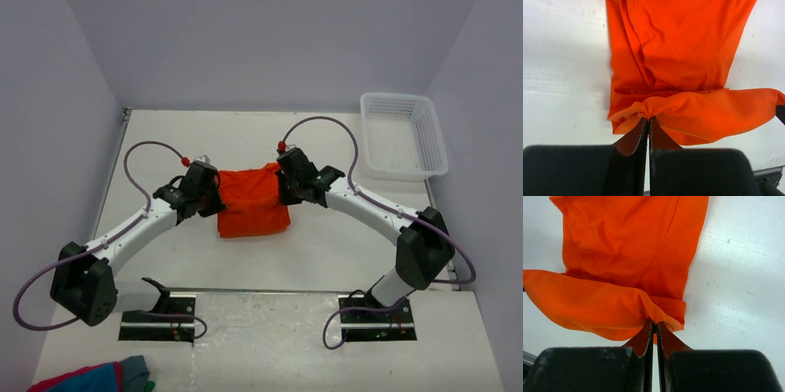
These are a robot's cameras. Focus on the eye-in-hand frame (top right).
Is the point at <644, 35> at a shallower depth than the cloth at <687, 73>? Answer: Yep
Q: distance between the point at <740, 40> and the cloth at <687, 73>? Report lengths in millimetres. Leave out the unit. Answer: 124
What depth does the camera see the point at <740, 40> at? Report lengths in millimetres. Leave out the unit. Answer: 278
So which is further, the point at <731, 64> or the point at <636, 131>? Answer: point at <731, 64>
